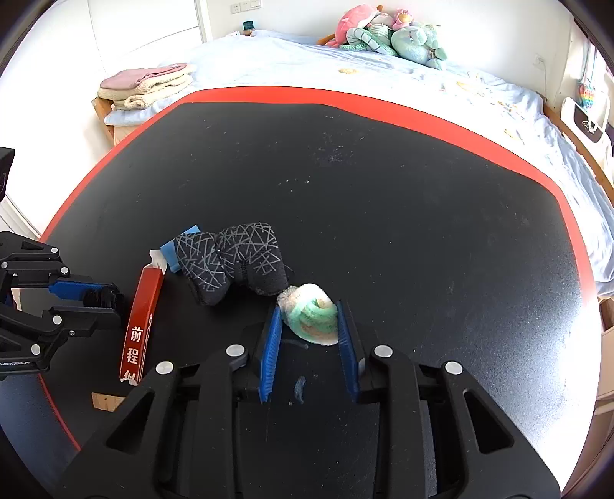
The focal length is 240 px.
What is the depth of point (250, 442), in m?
0.090
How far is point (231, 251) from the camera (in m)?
0.112
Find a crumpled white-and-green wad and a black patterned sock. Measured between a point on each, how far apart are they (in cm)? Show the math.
Crumpled white-and-green wad: pixel (312, 317), depth: about 11.2 cm
Black patterned sock: pixel (234, 264), depth: about 11.3 cm
Difference across the image: about 4.6 cm
Depth difference = 11.3 - 11.2 = 0.1 cm
Straight-line distance = sqrt(difference across the image^2 + depth difference^2) = sqrt(4.6^2 + 0.1^2) = 4.6 cm
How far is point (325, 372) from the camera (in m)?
0.112
